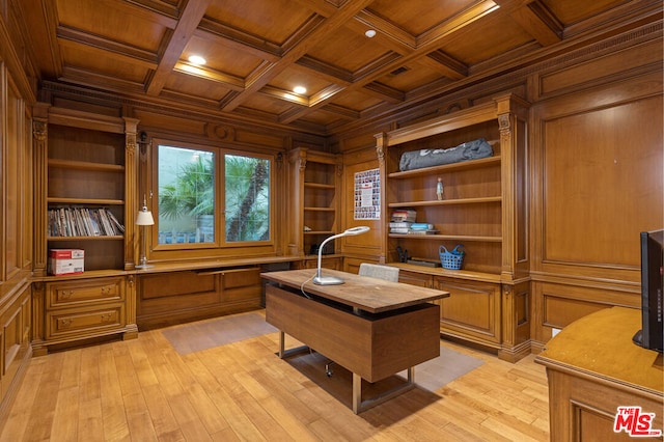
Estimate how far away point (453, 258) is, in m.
3.672
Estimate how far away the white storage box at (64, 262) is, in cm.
329.7
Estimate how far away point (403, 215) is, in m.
4.234
